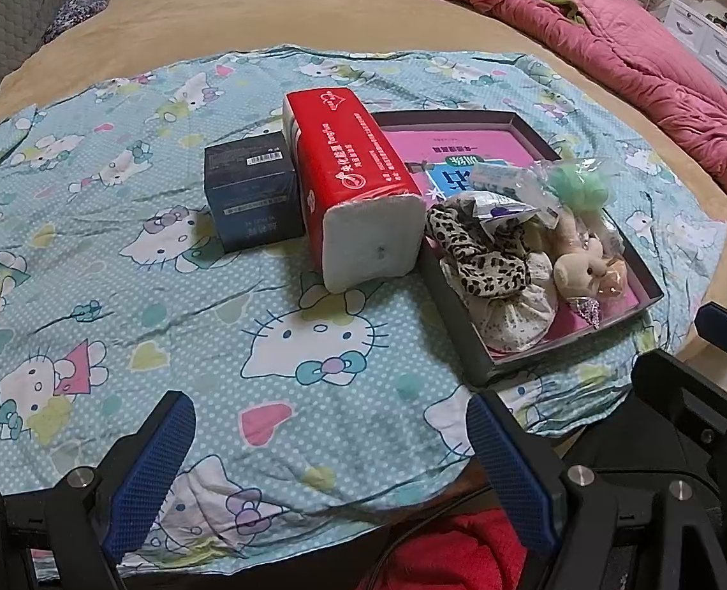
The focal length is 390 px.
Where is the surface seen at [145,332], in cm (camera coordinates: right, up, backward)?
(-16.8, -3.0, -26.9)

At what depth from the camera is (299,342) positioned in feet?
0.93

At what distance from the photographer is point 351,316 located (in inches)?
11.93

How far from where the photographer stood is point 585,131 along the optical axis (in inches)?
19.74

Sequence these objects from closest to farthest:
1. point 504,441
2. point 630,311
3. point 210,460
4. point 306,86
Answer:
point 504,441, point 210,460, point 630,311, point 306,86

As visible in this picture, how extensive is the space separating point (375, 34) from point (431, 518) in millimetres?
811

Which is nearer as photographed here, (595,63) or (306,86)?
(306,86)

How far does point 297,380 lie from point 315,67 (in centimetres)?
50.4

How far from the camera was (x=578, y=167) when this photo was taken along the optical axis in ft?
0.92

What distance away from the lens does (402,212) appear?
0.26m

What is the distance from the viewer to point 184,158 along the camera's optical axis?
0.40 m

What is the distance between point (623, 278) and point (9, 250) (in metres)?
0.60

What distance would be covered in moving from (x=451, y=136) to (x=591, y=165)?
204mm

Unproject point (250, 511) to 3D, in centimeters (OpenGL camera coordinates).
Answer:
(-7.1, -14.1, -21.8)

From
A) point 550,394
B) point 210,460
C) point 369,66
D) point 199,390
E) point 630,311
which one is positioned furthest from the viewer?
point 369,66

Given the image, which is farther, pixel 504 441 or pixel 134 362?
pixel 134 362

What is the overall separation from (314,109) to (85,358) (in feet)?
0.94

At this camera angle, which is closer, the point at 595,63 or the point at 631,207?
the point at 631,207

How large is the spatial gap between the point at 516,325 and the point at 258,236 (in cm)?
22.3

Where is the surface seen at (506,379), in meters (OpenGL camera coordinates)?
(0.108, -0.063, -0.275)

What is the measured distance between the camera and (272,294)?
0.31 meters

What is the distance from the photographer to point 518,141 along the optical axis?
1.502 feet

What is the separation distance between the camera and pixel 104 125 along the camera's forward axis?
0.43 m
